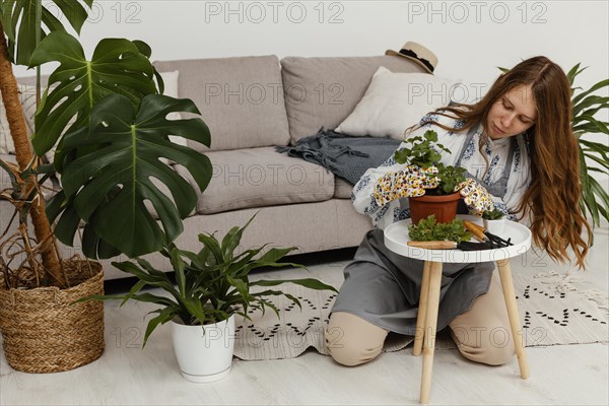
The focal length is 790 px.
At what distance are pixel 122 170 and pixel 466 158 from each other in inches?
45.0

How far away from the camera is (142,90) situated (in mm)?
2348

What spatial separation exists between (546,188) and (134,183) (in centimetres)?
128

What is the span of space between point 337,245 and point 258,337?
831 mm

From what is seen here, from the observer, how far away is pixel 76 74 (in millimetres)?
2197

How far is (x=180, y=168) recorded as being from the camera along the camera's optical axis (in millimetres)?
3393

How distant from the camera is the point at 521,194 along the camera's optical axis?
2.64 meters

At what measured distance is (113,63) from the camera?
7.30 ft

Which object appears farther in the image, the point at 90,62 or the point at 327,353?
the point at 327,353

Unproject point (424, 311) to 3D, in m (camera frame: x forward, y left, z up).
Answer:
(2.47, -0.37, -0.34)

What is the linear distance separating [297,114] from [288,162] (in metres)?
0.60

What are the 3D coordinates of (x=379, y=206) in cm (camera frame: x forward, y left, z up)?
(256, -24, -1)

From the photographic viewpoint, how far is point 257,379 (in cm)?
249

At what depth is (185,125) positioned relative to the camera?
2.19 meters

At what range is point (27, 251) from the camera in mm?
2467

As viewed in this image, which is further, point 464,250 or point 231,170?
point 231,170

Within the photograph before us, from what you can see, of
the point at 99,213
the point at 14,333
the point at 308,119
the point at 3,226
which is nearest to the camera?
the point at 99,213

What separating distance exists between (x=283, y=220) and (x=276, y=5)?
155 centimetres

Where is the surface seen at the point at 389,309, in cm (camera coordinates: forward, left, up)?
(264, -28, -35)

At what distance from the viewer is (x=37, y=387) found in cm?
245

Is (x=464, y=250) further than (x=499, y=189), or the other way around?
(x=499, y=189)

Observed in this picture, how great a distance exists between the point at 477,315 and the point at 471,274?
0.49 feet

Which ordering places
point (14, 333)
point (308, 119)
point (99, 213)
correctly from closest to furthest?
1. point (99, 213)
2. point (14, 333)
3. point (308, 119)
